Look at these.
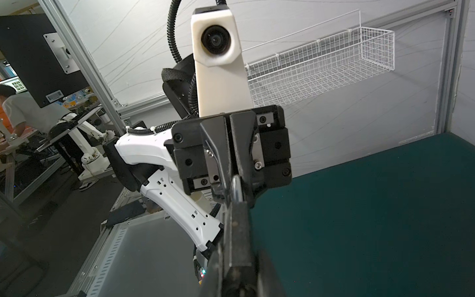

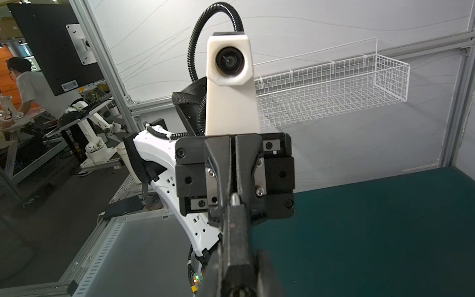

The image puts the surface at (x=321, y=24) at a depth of 588 millimetres.
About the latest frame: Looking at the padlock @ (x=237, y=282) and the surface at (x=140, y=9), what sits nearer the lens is the padlock @ (x=237, y=282).
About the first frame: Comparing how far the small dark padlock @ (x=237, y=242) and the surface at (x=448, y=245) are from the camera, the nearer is the small dark padlock @ (x=237, y=242).
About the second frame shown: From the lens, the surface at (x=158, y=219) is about 843 millimetres away.
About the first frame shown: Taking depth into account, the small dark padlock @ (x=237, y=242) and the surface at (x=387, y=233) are 618 millimetres apart.
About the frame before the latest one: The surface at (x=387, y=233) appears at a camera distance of 553 millimetres.
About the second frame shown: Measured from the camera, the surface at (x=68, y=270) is 745 millimetres away.
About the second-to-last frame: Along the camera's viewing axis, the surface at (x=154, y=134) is 376 millimetres out.
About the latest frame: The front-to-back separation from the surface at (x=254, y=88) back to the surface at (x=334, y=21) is 406 millimetres.
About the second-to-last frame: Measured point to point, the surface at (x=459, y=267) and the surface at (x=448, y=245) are 46 millimetres apart.
